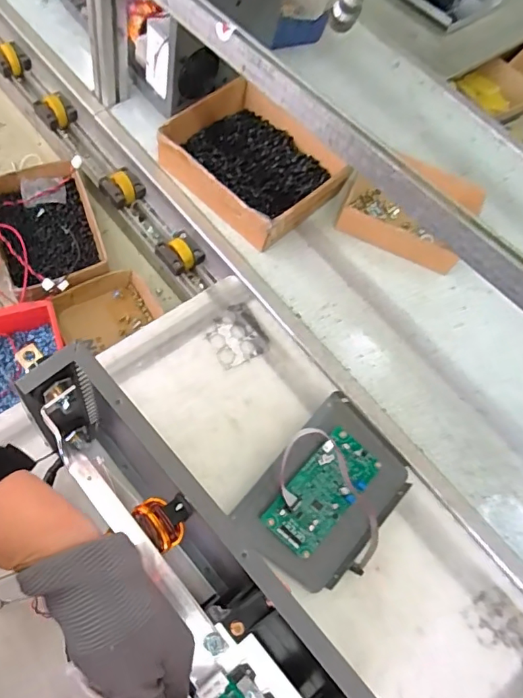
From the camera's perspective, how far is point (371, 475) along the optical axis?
1.832 ft

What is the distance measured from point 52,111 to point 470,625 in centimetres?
93.2

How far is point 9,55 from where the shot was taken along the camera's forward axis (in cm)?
84.9

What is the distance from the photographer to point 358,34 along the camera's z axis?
39.83 inches

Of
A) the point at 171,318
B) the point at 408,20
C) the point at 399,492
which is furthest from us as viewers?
the point at 408,20

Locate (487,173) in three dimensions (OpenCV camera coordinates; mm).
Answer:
(336, -262, 899)

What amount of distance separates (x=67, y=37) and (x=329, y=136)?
2.225ft

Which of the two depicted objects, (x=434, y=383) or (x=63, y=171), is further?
(x=63, y=171)

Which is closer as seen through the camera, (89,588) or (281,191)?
(89,588)

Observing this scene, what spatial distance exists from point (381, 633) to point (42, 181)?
77.0 centimetres

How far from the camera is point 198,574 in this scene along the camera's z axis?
493 millimetres

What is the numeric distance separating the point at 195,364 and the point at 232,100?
0.426 metres

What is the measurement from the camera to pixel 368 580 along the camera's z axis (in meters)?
0.536

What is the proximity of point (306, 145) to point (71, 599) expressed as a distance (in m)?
0.739

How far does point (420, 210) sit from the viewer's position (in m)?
0.434

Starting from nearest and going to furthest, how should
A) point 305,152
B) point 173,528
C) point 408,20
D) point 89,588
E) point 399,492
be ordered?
point 89,588, point 173,528, point 399,492, point 305,152, point 408,20

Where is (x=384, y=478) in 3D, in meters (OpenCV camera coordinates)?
(0.130, 0.150, 0.564)

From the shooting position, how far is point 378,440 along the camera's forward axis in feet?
1.894

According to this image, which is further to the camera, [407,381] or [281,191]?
[281,191]

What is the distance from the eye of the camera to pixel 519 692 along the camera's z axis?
1.708ft

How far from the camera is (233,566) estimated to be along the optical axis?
49.6cm

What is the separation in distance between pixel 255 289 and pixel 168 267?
0.444 ft

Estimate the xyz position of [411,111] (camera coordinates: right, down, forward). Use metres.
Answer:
(0.230, -0.381, 0.943)
